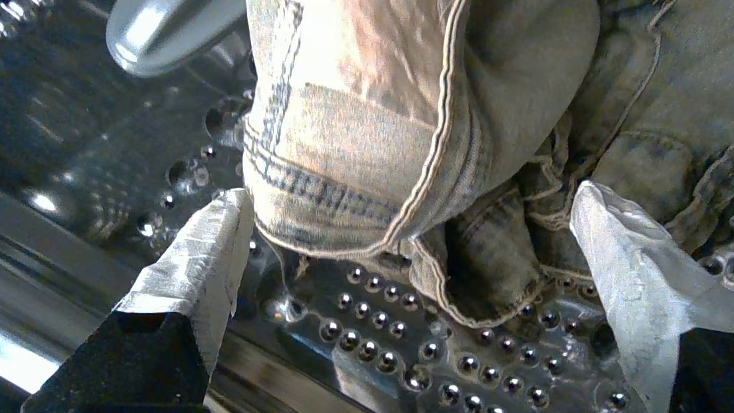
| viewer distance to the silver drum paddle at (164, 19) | 23 cm |
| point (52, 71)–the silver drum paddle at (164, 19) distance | 6 cm |
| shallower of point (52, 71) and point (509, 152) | Point (509, 152) |
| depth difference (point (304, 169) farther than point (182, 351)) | 7 cm |
